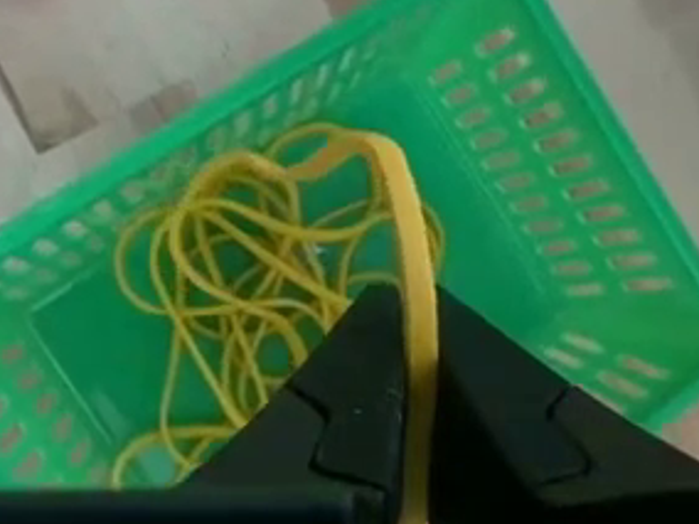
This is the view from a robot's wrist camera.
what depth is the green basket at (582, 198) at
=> About 19.8 centimetres
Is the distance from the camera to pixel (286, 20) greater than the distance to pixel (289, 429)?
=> Yes
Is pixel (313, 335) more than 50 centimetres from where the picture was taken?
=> No
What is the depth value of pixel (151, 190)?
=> About 18.0 centimetres
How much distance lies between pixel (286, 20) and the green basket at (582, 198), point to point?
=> About 9.7 centimetres
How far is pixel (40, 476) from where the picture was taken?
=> About 17.5 centimetres
